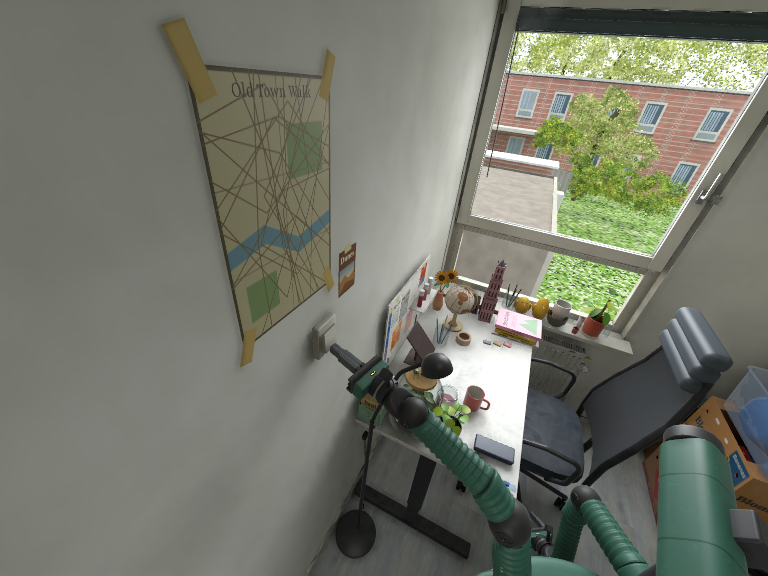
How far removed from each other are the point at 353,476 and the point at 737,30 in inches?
103.34

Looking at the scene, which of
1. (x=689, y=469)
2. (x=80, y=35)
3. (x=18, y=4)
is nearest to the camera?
(x=18, y=4)

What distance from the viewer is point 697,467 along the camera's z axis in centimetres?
57.4

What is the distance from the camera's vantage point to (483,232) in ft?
6.831

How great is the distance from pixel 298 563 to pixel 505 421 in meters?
1.061

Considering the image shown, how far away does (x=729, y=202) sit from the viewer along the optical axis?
1.469 m

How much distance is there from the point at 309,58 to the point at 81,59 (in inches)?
13.05

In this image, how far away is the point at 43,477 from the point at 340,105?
2.307ft

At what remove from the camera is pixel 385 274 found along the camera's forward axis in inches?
47.29

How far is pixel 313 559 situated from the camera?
1514mm

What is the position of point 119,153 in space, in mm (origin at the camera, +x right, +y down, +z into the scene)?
(-271, -138, 324)

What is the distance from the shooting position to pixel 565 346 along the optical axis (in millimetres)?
2046

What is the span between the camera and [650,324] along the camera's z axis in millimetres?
1857

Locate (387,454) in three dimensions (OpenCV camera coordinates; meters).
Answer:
(0.022, 1.060, 2.016)

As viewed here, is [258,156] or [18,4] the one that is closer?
[18,4]

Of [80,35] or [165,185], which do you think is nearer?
[80,35]

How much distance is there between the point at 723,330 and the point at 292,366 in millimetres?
2266

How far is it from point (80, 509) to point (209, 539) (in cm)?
38.2

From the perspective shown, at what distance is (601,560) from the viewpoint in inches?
64.99

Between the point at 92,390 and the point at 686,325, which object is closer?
the point at 92,390

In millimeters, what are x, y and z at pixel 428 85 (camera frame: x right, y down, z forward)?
(143, -649, 1016)

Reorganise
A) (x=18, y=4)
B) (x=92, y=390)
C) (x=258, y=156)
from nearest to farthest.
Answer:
1. (x=18, y=4)
2. (x=92, y=390)
3. (x=258, y=156)

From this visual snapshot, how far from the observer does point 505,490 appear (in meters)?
0.687
